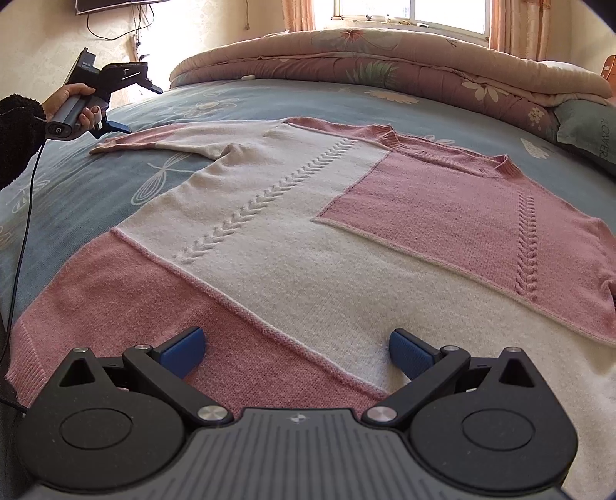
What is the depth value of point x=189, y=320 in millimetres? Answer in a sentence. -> From the lens, point x=189, y=320 is about 155 millimetres away.
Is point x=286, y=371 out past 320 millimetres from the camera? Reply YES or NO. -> NO
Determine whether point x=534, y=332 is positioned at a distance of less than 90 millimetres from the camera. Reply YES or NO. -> NO
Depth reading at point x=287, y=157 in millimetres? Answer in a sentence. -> The camera sees point x=287, y=157 at a depth of 324 millimetres.
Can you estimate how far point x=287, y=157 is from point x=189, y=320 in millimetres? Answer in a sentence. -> In the real scene, point x=189, y=320 and point x=287, y=157 are separated by 238 millimetres, point to point.
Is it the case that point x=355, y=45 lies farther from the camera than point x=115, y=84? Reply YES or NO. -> YES
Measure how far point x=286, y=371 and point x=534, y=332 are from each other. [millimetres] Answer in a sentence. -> The straight-line distance between point x=286, y=371 and point x=534, y=332 is 159 millimetres.
